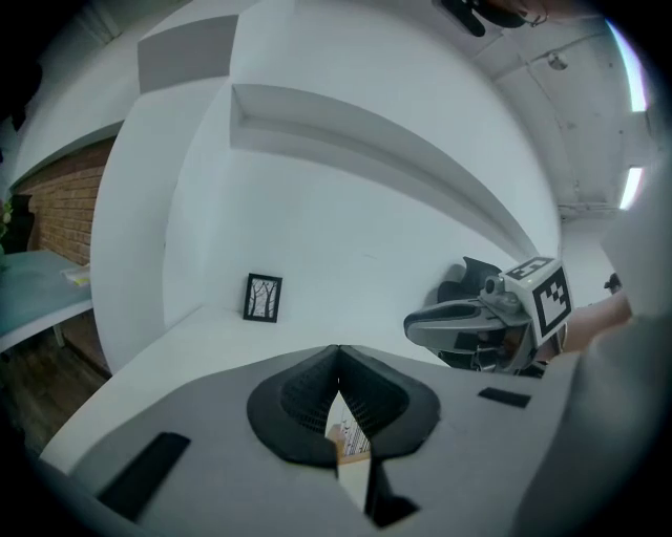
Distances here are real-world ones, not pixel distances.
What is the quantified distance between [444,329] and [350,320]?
489 millimetres

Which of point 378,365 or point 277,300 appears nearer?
point 378,365

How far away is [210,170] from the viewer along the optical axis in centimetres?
35.7

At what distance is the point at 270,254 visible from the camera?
0.502 m

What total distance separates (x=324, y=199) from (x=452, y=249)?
67.0cm

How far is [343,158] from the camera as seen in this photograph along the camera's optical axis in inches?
20.46

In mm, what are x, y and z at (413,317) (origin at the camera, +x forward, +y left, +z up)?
(174, -91, -59)

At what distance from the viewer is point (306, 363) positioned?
82 mm

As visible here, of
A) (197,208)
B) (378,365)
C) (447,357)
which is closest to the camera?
(378,365)

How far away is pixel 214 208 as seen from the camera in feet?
1.427

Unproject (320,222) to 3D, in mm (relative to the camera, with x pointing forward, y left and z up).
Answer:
(532, 54, 154)

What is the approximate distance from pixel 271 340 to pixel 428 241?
2.388 ft

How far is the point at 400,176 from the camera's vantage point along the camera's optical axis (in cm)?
58.5

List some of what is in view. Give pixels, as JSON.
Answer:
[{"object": "holder", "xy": [352, 439]}]

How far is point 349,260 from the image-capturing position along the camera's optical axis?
57.3cm

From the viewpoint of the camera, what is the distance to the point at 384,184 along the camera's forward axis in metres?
0.572

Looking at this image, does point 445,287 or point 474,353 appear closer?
point 474,353

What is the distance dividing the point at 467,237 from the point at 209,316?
122.0 cm
